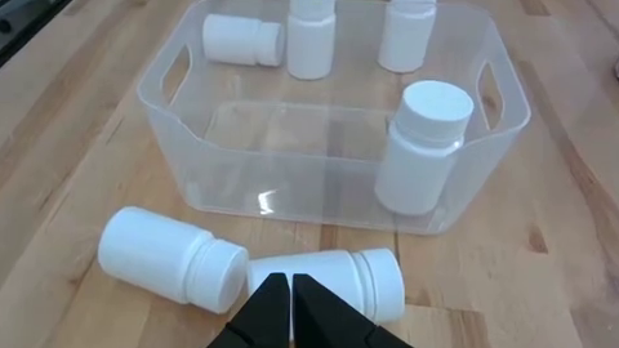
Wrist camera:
[request] Of the two ends of the x-interval covering the bottle seen at column 159, row 253 and the white cap seen at column 436, row 106, which, left or right, is set by the bottle seen at column 159, row 253? Return JSON.
[reply] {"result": "left"}
[request] Suppose the robot spins its wrist half a turn around the camera's viewing axis. Would the white cap seen at column 436, row 106 then appear left or right of the bottle seen at column 159, row 253? Return JSON.
[reply] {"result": "left"}
